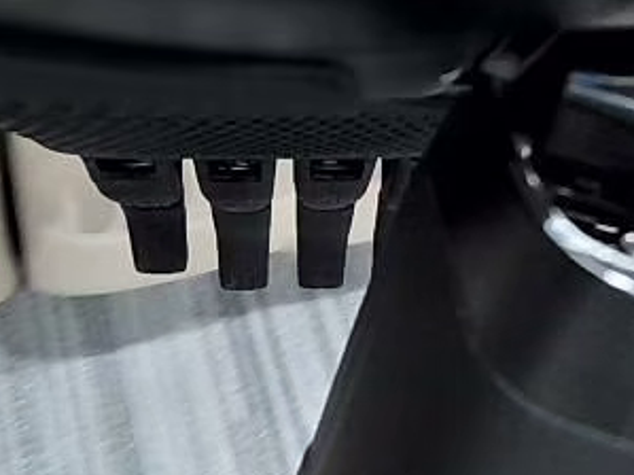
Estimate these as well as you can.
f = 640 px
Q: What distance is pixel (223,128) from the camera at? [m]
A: Around 0.084 metres.
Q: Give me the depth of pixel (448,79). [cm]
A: Around 6.9 centimetres.
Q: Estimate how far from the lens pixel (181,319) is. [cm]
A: Around 71.7 centimetres.
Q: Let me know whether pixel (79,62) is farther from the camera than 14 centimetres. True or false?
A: False.
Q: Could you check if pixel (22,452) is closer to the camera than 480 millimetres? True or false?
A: False.
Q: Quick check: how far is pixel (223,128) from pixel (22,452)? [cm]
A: Around 66.1 centimetres.
